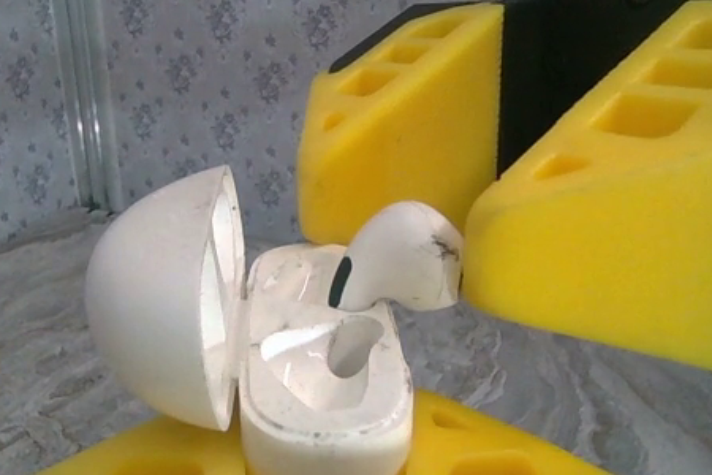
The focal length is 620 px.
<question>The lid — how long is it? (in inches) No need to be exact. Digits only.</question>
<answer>1</answer>
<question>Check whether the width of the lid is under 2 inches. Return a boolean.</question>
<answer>true</answer>
